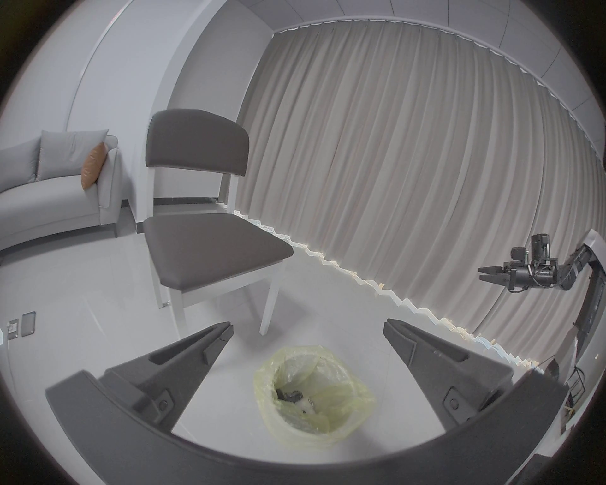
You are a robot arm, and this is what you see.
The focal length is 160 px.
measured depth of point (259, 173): 1.77 meters.
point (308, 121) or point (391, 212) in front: Point (391, 212).
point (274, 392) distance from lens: 0.28 meters.
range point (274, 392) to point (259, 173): 1.93 meters.
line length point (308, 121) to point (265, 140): 0.58 meters.
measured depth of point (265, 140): 1.71 meters.
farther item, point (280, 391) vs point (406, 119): Point (406, 119).
